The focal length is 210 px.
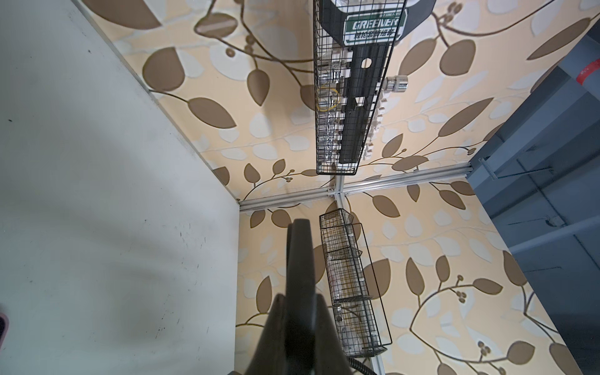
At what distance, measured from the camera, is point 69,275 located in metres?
0.24

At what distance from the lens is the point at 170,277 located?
1.292 ft

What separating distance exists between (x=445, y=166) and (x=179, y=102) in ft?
3.10

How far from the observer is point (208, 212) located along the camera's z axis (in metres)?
0.58

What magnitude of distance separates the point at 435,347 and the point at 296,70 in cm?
79.9

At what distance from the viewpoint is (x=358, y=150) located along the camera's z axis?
41.8cm

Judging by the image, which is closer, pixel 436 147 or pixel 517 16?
pixel 517 16

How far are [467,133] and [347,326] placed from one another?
2.246ft

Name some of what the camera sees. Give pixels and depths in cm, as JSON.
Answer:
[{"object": "cased phone", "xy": [301, 259], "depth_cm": 7.8}]

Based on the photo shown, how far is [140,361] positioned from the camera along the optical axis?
310 millimetres

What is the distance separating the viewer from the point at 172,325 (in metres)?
0.38

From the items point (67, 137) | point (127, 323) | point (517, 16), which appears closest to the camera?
point (67, 137)

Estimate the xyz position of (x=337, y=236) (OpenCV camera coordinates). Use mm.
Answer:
(139, 164, 759)

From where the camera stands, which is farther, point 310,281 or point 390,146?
point 390,146

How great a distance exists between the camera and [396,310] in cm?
66.2

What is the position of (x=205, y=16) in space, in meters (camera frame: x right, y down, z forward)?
(-0.160, -0.273, 0.356)

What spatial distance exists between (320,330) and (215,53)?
1.556ft

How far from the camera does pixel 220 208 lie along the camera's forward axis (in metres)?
0.65
